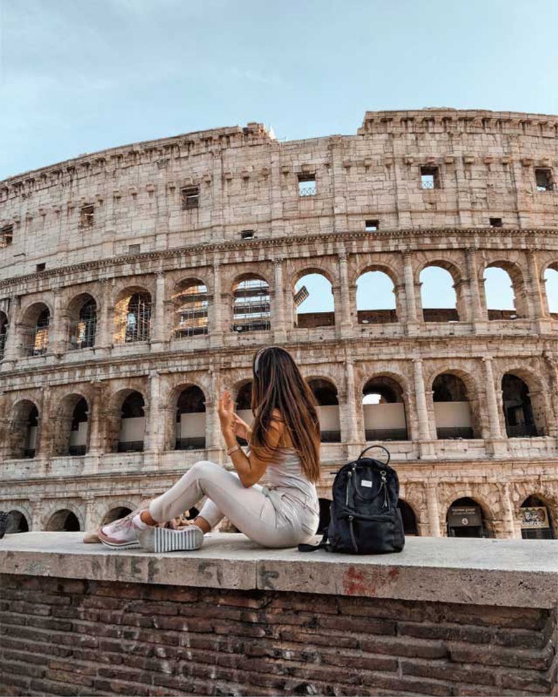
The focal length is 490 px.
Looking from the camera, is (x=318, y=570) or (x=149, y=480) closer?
(x=318, y=570)

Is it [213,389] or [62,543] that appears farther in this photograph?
[213,389]

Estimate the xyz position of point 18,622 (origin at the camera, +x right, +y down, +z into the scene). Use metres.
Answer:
(-2.05, 2.16, 3.89)

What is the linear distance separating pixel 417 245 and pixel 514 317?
5286 mm

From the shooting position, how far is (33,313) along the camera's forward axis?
846 inches

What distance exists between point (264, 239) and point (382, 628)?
16.9 meters

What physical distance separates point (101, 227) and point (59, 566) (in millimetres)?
19321

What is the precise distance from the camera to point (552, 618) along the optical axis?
2719 millimetres

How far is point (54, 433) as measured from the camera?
752 inches

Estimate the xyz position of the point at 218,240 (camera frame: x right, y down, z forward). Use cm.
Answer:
(-235, -423, 1936)

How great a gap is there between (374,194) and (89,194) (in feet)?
39.9

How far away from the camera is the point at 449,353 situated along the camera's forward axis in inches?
675

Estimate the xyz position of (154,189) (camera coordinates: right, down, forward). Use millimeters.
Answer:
(-5176, -6628, 20594)

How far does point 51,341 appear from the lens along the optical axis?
20.0 metres

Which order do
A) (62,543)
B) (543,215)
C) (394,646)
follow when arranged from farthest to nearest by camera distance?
1. (543,215)
2. (62,543)
3. (394,646)

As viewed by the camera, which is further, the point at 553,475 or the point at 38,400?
the point at 38,400

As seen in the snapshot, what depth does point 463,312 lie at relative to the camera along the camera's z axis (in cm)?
1809

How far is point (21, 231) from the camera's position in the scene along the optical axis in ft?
73.4

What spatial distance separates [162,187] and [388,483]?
1947 cm

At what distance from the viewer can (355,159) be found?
768 inches

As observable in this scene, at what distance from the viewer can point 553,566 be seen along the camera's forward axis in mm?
2826

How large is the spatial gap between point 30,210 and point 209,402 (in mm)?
12943

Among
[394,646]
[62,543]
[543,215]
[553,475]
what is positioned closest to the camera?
[394,646]
